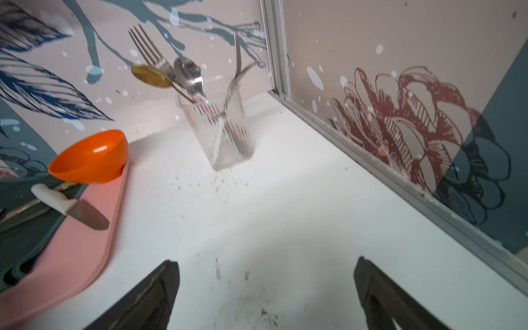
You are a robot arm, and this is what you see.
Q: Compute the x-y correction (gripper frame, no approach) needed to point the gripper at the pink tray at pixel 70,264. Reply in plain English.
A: The gripper should go 9.5 inches to the left and 4.6 inches down.
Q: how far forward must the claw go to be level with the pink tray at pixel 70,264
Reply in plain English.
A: The pink tray at pixel 70,264: 3.4 inches.
